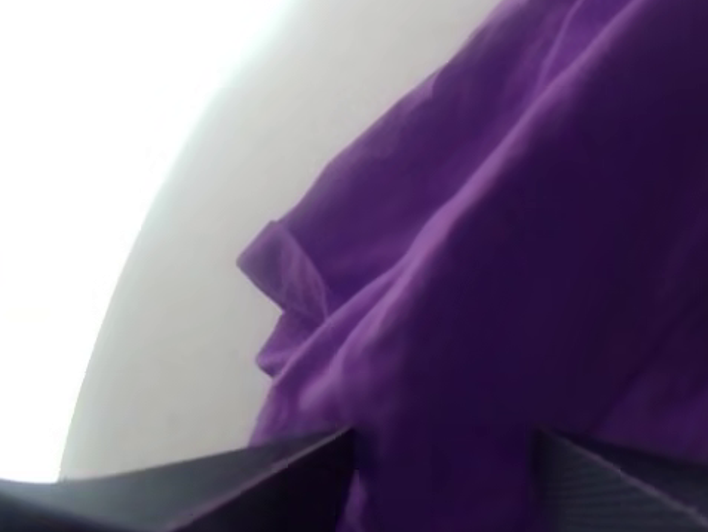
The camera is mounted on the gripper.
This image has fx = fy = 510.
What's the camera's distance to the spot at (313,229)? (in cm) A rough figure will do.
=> 19
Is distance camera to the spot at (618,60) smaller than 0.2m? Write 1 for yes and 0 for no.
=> 1
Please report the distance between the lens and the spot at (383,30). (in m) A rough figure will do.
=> 0.28
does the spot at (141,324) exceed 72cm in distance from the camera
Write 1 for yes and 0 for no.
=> 0
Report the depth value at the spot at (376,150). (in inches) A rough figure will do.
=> 7
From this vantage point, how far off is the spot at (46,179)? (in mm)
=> 475
